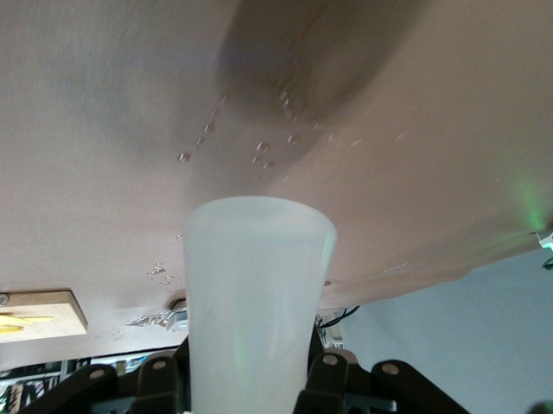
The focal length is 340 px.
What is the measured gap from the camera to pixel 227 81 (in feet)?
0.478

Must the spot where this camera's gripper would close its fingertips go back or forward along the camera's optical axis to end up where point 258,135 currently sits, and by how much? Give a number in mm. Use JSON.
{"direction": "forward", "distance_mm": 21}

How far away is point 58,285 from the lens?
0.403m

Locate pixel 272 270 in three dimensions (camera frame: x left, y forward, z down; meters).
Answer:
(0.002, 0.117, 0.022)

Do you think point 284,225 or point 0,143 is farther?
point 0,143

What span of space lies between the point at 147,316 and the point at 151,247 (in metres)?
0.461

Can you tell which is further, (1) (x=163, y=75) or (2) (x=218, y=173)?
(2) (x=218, y=173)

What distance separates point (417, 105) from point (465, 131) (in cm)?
5.5

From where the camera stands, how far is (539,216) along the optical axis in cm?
43.2

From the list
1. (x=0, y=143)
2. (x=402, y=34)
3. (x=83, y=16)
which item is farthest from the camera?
(x=0, y=143)

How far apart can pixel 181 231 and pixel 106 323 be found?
0.561m

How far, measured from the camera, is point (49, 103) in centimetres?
14.3

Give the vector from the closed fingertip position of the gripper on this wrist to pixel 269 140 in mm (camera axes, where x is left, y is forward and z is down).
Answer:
(-5, 26, -98)

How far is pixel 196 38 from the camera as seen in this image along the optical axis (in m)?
0.125

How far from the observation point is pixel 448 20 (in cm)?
13.3

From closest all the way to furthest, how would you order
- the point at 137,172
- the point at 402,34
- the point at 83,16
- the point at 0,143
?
1. the point at 83,16
2. the point at 402,34
3. the point at 0,143
4. the point at 137,172

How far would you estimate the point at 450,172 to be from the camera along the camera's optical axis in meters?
0.266

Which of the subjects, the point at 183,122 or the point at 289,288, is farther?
the point at 183,122

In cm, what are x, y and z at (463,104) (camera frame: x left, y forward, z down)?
(-10.3, 18.5, -5.8)

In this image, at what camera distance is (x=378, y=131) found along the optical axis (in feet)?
0.648

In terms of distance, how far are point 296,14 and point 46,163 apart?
15.3cm

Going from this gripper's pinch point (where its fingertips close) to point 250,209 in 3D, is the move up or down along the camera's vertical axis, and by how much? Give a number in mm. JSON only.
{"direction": "up", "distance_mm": 59}

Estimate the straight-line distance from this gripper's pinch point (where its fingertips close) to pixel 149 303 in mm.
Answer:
487

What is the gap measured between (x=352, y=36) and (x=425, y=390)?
128mm

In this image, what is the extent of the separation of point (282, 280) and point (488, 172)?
241 millimetres

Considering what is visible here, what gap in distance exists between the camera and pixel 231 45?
13.0 cm

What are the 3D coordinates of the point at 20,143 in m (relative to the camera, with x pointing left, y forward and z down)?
(0.127, 0.163, -0.032)
